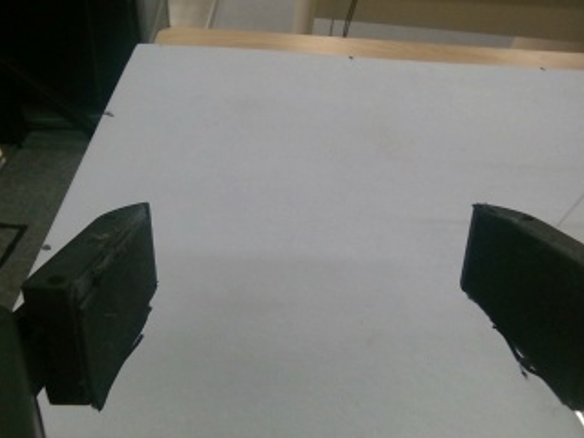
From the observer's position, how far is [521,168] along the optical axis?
0.285 meters

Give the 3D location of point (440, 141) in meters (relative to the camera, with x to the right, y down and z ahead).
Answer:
(0.109, -0.057, 0.299)

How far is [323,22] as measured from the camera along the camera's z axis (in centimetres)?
148.4

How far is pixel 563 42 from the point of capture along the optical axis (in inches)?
61.47

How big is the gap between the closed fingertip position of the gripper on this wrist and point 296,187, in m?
0.132

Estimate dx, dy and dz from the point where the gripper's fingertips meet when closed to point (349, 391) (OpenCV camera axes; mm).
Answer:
(20, 67, 47)

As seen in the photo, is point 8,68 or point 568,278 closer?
point 568,278

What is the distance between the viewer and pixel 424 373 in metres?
0.169

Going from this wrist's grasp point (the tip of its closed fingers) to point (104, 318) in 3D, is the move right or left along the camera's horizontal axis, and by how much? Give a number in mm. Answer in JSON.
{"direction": "left", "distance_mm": 38}

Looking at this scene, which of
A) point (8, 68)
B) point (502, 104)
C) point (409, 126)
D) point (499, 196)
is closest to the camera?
point (499, 196)

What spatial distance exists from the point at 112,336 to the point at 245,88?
0.909 feet

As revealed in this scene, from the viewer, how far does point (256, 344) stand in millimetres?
168

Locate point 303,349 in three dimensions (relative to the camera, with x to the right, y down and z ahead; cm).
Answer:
(0.5, 5.6, 16.9)

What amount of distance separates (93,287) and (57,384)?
0.062 feet

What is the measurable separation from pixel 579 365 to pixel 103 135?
26.6cm

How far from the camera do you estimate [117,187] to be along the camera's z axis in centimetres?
22.3

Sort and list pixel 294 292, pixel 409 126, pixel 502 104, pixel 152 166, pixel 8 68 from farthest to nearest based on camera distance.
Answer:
pixel 8 68 > pixel 502 104 > pixel 409 126 > pixel 152 166 > pixel 294 292

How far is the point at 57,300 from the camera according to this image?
62 millimetres

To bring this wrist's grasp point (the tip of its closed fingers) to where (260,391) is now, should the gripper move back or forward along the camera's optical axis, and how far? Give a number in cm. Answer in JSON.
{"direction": "forward", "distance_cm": 4.2}

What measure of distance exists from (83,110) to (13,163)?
27.9 cm

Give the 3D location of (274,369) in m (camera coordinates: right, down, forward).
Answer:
(-0.007, 0.061, 0.161)

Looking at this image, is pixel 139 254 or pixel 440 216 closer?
pixel 139 254

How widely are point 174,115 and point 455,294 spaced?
0.703ft

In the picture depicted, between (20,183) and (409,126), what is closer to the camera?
(409,126)

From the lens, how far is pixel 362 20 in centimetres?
146.0

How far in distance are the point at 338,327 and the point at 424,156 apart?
156 millimetres

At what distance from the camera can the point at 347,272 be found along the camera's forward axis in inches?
7.92
